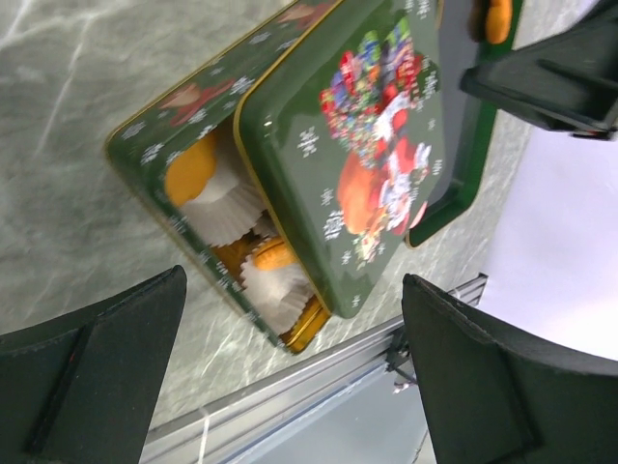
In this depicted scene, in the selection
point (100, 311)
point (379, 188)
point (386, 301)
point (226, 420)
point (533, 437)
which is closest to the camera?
point (533, 437)

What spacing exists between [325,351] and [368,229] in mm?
210

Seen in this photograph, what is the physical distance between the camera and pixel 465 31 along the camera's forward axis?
368 millimetres

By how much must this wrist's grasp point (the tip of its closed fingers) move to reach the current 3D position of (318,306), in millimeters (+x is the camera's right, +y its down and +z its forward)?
(14, 35, 127)

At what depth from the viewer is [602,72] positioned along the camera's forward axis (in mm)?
220

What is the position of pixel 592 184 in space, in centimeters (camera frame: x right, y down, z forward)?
(51.0, -9.0, 66.9)

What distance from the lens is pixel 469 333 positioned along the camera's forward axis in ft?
0.288

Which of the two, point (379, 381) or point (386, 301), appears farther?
point (379, 381)

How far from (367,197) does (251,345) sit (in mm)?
159

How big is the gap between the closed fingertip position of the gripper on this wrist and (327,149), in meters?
0.068

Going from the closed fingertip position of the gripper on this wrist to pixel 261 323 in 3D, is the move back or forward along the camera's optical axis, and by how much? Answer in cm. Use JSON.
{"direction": "forward", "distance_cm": 7.7}

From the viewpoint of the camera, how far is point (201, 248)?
174mm

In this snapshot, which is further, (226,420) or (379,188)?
(226,420)

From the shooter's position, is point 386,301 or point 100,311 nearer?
point 100,311

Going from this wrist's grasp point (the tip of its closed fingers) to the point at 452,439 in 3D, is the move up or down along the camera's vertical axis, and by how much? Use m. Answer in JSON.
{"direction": "down", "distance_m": 0.035}

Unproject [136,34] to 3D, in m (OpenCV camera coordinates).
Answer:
(-0.076, -0.088, 0.165)

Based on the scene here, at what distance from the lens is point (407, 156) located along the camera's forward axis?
0.254m

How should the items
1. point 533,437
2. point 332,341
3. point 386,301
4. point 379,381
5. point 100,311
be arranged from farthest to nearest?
point 379,381
point 386,301
point 332,341
point 100,311
point 533,437

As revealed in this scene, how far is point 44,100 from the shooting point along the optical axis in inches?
5.91

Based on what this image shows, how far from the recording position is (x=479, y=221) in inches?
24.83

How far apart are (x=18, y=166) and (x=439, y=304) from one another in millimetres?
168

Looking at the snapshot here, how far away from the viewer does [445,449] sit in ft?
0.329

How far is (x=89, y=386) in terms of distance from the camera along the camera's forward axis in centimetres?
8.5

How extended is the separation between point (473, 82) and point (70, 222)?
24.4 centimetres

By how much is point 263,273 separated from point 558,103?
0.216m

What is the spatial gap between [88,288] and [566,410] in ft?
0.663

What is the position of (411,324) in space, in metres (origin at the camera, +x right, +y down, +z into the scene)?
(0.037, 0.032, 0.133)
